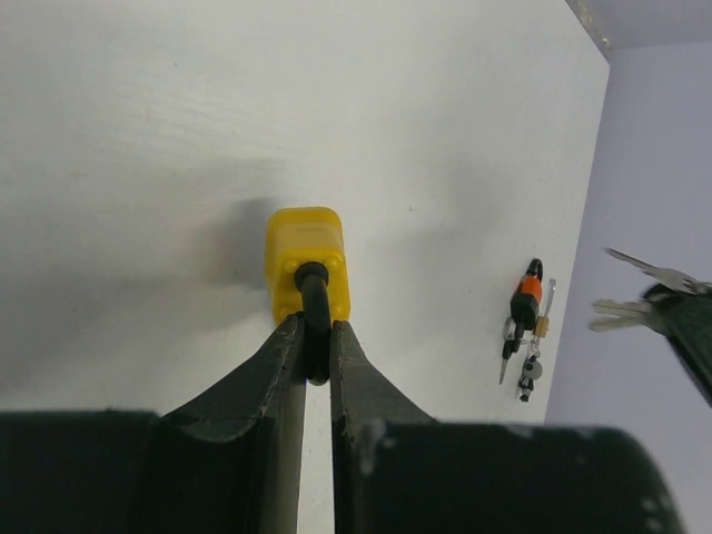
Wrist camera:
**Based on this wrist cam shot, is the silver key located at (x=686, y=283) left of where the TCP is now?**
no

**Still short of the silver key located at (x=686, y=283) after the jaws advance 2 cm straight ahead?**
yes

